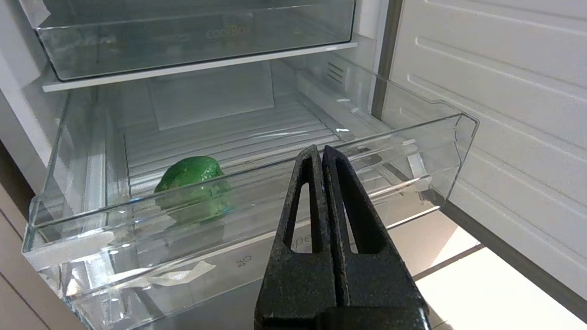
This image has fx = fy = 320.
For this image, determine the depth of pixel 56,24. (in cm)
Approximately 34.3 cm.
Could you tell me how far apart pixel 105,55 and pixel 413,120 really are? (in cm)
Approximately 39.2 cm.
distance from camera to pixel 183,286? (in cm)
Approximately 28.6 cm.
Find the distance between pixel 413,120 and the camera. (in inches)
Approximately 16.6 in.
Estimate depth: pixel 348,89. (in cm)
Approximately 53.1 cm.
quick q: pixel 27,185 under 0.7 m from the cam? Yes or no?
Yes.
